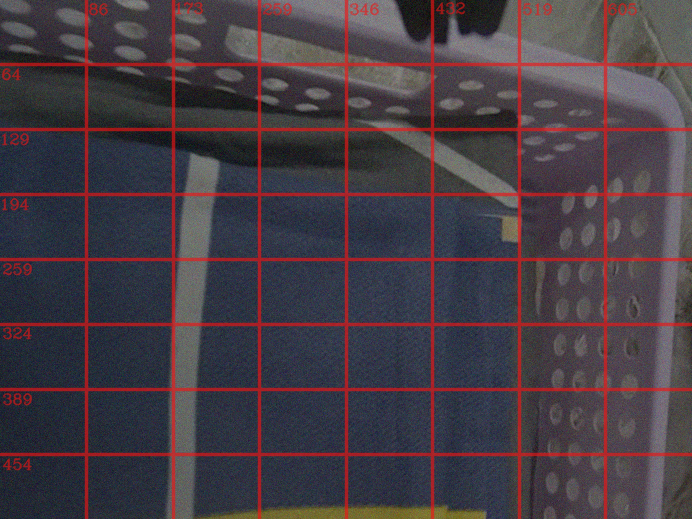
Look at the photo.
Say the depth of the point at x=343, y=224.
22.8cm.

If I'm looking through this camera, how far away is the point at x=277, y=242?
22.2cm.

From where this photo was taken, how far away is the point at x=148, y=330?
20.7cm.

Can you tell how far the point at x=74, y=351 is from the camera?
19.9cm.

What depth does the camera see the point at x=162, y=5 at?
21.3cm.

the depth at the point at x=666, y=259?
24.3cm.

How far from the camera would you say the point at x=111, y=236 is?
20.6cm.

